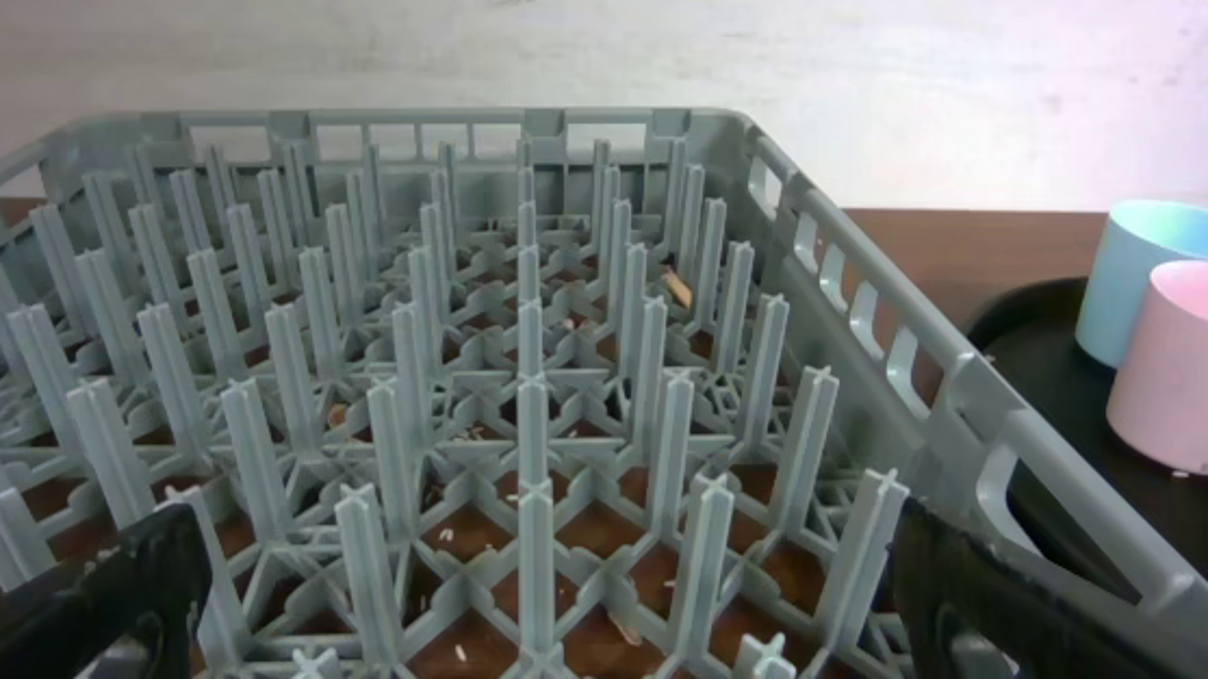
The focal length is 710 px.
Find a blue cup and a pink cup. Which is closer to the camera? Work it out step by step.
Blue cup: pixel (1200, 226), depth ≈ 40.0 cm
Pink cup: pixel (1176, 406), depth ≈ 33.3 cm
Compare the depths: 33.3 < 40.0
Answer: pink cup
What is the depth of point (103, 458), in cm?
25.5
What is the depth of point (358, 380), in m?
0.375
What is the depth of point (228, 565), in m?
0.269
